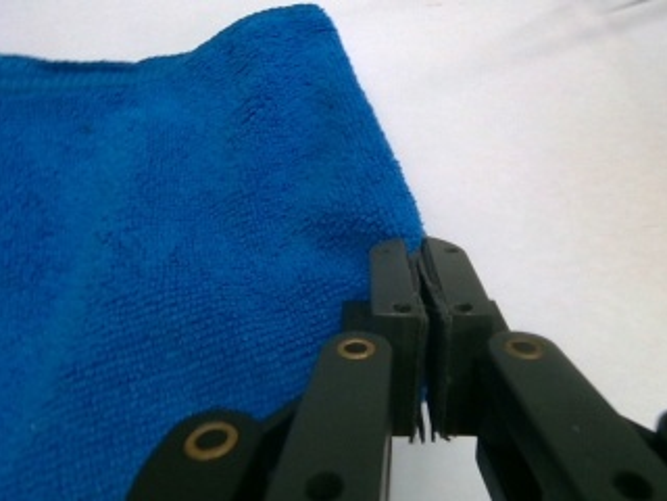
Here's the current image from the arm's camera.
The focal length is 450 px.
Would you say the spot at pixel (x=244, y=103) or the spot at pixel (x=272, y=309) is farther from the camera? The spot at pixel (x=244, y=103).
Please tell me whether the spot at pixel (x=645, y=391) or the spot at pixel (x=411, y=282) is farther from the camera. The spot at pixel (x=645, y=391).
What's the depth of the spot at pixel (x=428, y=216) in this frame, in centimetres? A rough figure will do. Roughly 18 cm.
